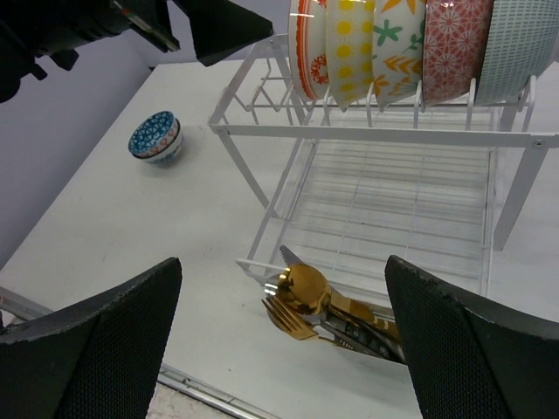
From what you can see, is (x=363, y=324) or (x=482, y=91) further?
(x=363, y=324)

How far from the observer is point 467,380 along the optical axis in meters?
0.08

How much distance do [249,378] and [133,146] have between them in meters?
0.52

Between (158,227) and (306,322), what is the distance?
437 millimetres

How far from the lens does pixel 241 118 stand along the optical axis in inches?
28.89

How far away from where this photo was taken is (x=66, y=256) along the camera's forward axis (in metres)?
0.68

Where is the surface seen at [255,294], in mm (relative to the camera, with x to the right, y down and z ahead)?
(-46, 118, 509)

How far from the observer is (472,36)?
0.22 m

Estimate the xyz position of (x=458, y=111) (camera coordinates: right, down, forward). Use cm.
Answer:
(28.7, -17.3, 56.7)

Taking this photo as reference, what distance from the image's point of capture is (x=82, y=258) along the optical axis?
66.3cm

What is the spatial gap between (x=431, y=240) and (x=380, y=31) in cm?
31.9

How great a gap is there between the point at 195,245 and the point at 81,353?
530 mm

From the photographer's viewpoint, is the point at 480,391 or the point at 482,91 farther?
the point at 482,91

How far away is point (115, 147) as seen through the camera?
0.83 m

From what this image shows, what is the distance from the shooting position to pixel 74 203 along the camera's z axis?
0.76 meters

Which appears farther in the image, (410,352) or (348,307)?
(348,307)

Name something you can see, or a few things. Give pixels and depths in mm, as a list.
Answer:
- white rack (375, 133): 284 mm
- yellow-dotted bowl (348, 48): 246 mm
- teal-and-orange flowered bowl (397, 44): 232 mm
- pale teal bowl (524, 44): 211 mm
- pink latticed bowl (454, 44): 220 mm

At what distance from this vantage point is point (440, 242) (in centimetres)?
46.6
